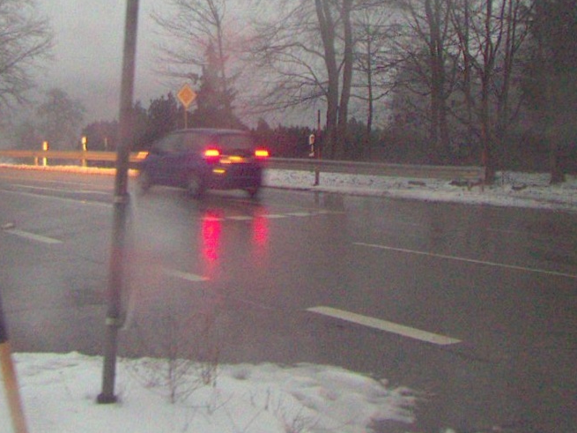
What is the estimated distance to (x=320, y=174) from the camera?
26.7 m

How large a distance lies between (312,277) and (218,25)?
84.3 ft

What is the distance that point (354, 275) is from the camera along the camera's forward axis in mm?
9048

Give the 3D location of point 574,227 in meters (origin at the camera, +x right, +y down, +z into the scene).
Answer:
(4.13, 0.11, 13.85)

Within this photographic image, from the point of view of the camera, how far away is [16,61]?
47187 mm

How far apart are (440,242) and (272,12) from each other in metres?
24.9

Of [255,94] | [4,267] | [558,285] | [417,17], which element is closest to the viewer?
[4,267]

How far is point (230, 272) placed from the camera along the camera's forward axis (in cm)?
881

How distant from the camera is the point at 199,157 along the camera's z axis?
18789 millimetres

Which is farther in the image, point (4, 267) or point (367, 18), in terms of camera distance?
point (367, 18)

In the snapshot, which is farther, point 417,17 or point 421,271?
point 417,17

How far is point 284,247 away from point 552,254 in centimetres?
310

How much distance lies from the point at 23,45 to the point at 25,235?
38.9 m

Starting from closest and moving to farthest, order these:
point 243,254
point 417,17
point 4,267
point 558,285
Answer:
point 4,267 < point 558,285 < point 243,254 < point 417,17

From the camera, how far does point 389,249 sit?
1075 centimetres

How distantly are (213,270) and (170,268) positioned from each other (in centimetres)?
43

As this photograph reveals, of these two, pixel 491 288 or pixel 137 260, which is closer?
pixel 491 288

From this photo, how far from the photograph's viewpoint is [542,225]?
545 inches

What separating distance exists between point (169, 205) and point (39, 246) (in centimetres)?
573

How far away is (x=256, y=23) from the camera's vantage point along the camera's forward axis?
104ft

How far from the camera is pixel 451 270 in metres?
9.36

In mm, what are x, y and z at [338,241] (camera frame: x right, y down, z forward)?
(590, 283, 11233)

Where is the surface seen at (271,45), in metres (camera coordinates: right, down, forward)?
(-0.64, -6.14, 32.54)
